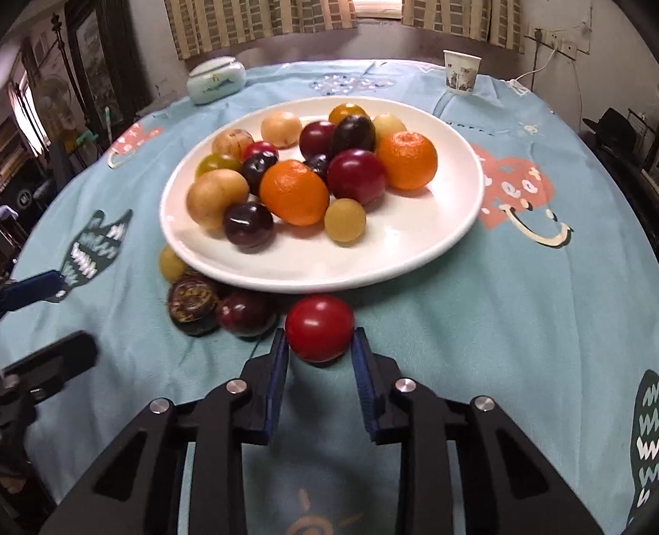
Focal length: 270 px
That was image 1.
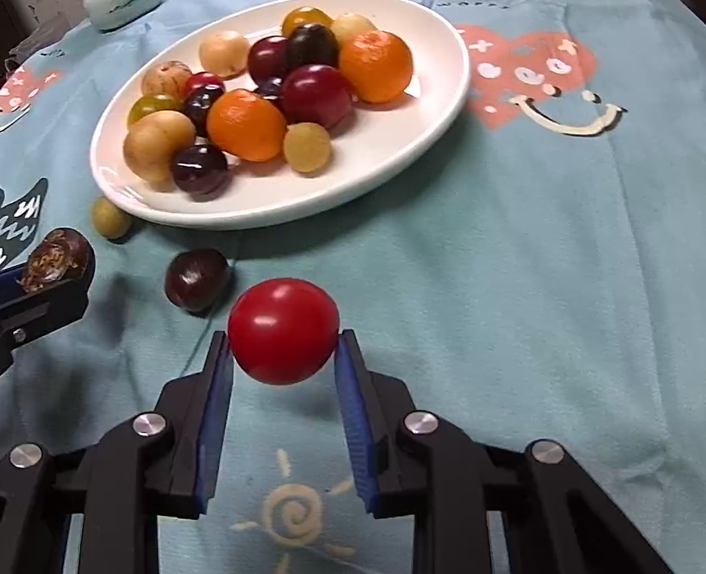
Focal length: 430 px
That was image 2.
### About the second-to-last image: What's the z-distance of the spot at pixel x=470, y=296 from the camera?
The range from the camera to the spot at pixel x=470, y=296 is 14.1 centimetres.

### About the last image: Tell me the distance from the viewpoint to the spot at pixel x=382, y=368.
The range from the camera to the spot at pixel x=382, y=368 is 16.6 centimetres.

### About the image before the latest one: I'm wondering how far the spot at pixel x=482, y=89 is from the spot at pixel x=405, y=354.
The distance from the spot at pixel x=405, y=354 to the spot at pixel x=482, y=89 is 56.5 centimetres.

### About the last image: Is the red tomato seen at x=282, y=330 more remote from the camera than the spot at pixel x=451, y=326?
No.

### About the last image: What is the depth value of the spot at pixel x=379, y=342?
Seen from the camera, the spot at pixel x=379, y=342 lies at a depth of 17.2 centimetres.

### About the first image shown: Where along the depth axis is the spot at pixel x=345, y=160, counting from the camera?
The spot at pixel x=345, y=160 appears at a camera distance of 15.9 centimetres.

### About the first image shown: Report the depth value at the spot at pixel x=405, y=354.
The distance from the camera to the spot at pixel x=405, y=354 is 12.5 centimetres.

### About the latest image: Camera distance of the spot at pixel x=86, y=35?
The spot at pixel x=86, y=35 has a depth from the camera of 47.8 centimetres.

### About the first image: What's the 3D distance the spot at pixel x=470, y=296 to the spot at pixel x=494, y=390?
A straight line from the spot at pixel x=470, y=296 to the spot at pixel x=494, y=390 would be 5.7 centimetres long.

